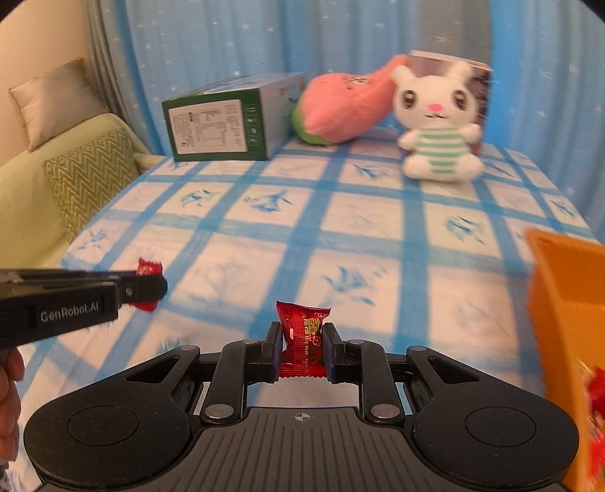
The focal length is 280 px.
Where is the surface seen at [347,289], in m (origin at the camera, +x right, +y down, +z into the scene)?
(0.041, 0.024, 0.248)

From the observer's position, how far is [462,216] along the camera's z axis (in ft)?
1.016

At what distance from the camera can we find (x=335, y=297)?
0.798ft

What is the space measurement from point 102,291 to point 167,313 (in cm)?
14.4

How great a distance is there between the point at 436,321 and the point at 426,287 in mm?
37

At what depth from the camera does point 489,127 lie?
51.2 cm

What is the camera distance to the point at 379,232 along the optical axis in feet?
0.977

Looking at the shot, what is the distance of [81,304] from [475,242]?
13.62 inches

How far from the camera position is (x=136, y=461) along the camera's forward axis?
0.036 meters

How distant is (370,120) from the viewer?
1.452ft

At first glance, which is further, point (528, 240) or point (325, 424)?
point (528, 240)

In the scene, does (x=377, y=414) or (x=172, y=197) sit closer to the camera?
(x=377, y=414)

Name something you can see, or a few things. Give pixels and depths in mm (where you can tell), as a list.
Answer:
- zigzag cushion (87,178): 832 mm
- orange bin (559,302)
- larger red snack packet (302,336): 138 mm

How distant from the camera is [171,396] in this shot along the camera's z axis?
0.199 feet

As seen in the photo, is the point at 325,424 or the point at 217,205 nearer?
the point at 325,424

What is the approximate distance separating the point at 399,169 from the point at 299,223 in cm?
20.4

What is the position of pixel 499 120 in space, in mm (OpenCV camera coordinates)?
(473, -339, 490)

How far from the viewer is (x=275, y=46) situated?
2.028ft
